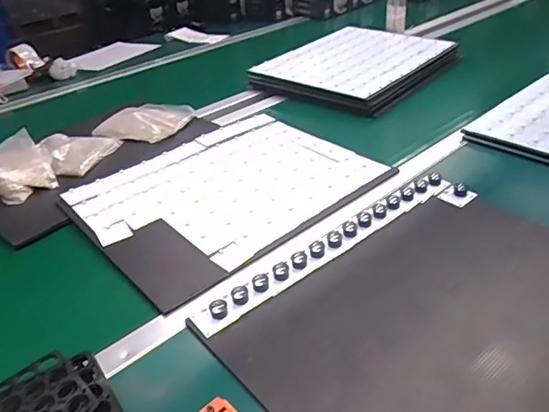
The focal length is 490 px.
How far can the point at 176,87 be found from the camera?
1.579 meters

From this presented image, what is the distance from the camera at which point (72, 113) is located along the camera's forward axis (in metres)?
1.479

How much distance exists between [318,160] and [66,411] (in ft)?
1.949

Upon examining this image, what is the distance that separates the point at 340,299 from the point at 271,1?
1463mm

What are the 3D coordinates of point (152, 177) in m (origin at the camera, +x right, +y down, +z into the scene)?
(-0.220, -0.051, 0.883)

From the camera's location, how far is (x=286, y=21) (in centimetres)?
182.7

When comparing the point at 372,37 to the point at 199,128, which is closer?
the point at 199,128

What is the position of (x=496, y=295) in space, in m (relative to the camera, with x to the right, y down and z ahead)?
(0.268, 0.108, 0.591)

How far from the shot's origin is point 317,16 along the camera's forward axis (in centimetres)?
182.6

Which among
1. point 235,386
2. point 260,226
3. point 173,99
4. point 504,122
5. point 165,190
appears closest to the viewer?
point 235,386

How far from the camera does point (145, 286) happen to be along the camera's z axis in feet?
2.155

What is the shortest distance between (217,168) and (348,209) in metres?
0.262

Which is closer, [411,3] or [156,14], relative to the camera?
[411,3]

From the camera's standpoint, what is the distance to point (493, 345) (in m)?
0.536

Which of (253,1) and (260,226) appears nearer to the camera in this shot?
(260,226)

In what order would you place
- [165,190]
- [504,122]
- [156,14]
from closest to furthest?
[165,190], [504,122], [156,14]

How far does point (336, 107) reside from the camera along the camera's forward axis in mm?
1116

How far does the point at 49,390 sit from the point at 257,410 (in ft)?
0.681

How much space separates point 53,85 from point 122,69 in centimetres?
20.5

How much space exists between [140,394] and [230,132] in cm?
61.1

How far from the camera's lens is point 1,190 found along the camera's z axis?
2.799ft

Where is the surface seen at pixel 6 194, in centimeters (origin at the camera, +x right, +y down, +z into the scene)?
(-46.7, -2.1, 85.4)

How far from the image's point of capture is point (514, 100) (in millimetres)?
1010
